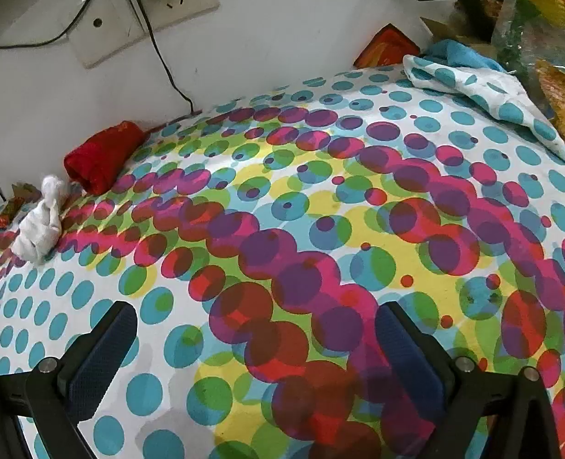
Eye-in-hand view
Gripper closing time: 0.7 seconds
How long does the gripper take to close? The gripper takes 0.7 seconds to close.
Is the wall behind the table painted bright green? No, the wall is white or pale grey.
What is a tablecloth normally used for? Covering and protecting a table
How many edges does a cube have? A cube has 12 edges.
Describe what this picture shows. Two dark gripper fingers reach over a surface covered in colourful dots, with a few crumpled items near a pale wall at the back.
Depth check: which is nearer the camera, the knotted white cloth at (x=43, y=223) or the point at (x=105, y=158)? It's the knotted white cloth.
